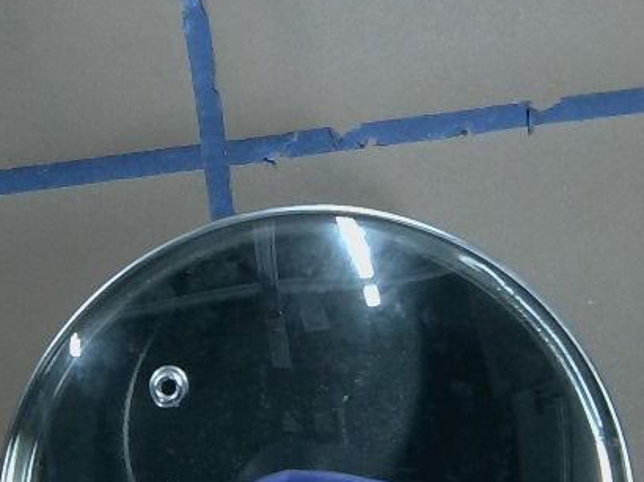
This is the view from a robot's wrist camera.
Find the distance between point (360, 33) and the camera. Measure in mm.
290 mm
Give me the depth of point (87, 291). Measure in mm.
287 mm
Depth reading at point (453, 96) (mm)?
292 mm
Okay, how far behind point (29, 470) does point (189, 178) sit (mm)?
79 mm
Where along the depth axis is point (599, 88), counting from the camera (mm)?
295 mm
